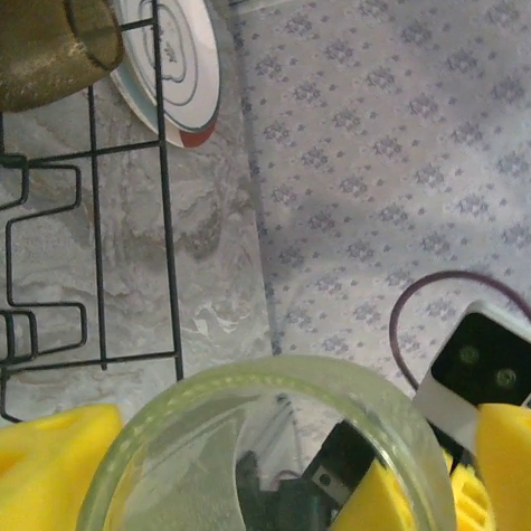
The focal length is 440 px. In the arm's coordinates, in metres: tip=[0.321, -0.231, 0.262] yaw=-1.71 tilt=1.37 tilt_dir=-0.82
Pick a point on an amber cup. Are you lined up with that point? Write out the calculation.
Amber cup: at (24, 45)
Spot straight below the gripper: left of the picture
Gap right in the picture ≈ 0.016 m
Gap up in the picture ≈ 0.200 m
Picture right, in the arm's axes = (cos(yaw), sin(yaw)) = (cos(-1.71), sin(-1.71)) = (-0.139, -0.990)
Picture up, in the arm's axes = (-sin(yaw), cos(yaw)) = (0.990, -0.139)
Move = gap right × picture right + gap up × picture up = 0.016 × (-0.139, -0.990) + 0.200 × (0.990, -0.139) = (0.196, -0.044) m
New position = tip + move = (0.321, -0.231) + (0.196, -0.044) = (0.517, -0.275) m
Length of the move = √(0.196² + (-0.044)²) = 0.201 m
Lined up (within 0.02 m)? 0.201 ≥ 0.02, so no
